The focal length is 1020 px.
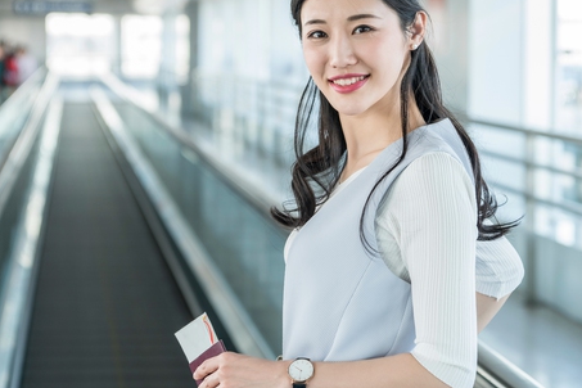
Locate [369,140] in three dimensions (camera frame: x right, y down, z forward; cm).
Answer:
(12, -8, 156)

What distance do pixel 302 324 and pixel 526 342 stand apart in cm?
522

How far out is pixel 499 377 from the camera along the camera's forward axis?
2.21m

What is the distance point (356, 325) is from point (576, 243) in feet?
24.0

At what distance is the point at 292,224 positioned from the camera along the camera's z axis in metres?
1.74

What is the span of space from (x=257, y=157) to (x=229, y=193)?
912cm

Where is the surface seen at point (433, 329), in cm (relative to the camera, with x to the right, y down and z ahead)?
(18, 17, 132)

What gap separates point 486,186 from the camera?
1581mm

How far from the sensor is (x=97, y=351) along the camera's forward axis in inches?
284

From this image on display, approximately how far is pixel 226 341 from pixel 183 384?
482 mm

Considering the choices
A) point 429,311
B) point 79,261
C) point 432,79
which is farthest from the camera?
point 79,261

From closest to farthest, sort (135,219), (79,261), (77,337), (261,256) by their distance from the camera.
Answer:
(261,256) → (77,337) → (79,261) → (135,219)

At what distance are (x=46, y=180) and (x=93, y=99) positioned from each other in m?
15.0

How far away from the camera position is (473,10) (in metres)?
11.3

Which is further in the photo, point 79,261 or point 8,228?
point 79,261

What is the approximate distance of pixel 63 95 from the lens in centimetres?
3925

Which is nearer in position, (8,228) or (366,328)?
(366,328)

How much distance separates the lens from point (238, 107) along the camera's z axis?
18.3 meters

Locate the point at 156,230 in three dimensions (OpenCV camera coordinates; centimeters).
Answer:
(-144, 39, 1095)

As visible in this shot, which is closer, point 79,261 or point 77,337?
point 77,337

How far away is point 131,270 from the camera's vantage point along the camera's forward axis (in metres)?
9.59

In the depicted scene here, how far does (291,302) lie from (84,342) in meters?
6.11

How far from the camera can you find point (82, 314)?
814cm
